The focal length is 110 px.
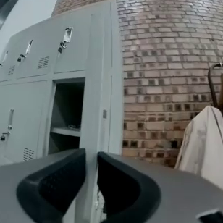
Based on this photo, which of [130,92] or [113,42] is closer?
[113,42]

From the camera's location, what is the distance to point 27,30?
502mm

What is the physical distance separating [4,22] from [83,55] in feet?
3.04

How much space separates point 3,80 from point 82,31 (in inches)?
23.81

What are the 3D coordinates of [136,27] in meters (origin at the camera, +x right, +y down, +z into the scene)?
(0.257, -0.740, 0.823)

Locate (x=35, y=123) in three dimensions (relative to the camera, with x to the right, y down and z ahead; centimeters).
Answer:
(-32.1, 6.1, 40.0)

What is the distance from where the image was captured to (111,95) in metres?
0.36

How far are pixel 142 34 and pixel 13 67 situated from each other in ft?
3.41

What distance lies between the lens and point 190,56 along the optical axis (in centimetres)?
73.0

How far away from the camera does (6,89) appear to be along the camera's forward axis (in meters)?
0.46

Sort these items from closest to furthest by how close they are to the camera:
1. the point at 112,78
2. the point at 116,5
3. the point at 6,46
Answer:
1. the point at 112,78
2. the point at 116,5
3. the point at 6,46

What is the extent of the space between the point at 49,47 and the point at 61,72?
7.76 inches

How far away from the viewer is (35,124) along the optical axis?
1.309 feet

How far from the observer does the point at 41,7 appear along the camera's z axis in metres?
0.83

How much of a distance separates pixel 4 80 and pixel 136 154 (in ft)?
3.32

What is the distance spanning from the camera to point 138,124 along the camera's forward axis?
2.470 feet

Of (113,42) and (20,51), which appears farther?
(20,51)

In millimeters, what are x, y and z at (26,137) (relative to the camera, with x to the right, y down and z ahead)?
(-370, 129, 399)

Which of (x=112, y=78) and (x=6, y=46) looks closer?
(x=112, y=78)

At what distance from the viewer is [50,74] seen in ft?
1.36

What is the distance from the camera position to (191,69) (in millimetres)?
724

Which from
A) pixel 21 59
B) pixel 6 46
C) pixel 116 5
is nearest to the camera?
pixel 116 5

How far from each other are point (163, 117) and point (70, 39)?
730 millimetres
